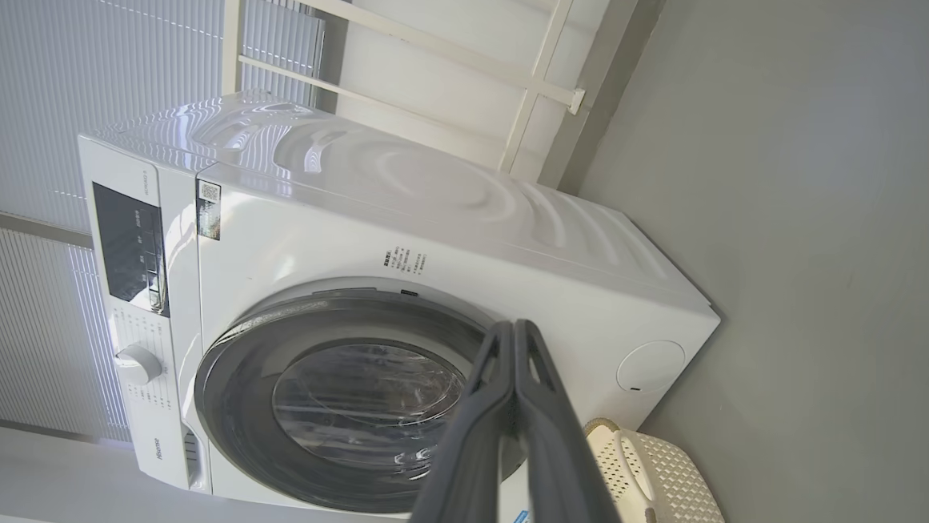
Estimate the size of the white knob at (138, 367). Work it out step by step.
True size ≈ 5.6 cm
Endpoints: (126, 347), (148, 383)
Apparent size = sqrt((148 - 126)^2 + (383 - 347)^2) = 42 px
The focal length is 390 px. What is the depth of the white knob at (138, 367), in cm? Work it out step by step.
Distance = focal length * true size / apparent size = 390 * 5.6 / 42 = 52.0 cm
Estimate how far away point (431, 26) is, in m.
1.111
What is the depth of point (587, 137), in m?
1.162
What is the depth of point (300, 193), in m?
0.450
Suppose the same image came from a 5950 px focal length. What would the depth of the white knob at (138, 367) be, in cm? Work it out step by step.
Distance = focal length * true size / apparent size = 5950 * 5.6 / 42 = 793.3 cm
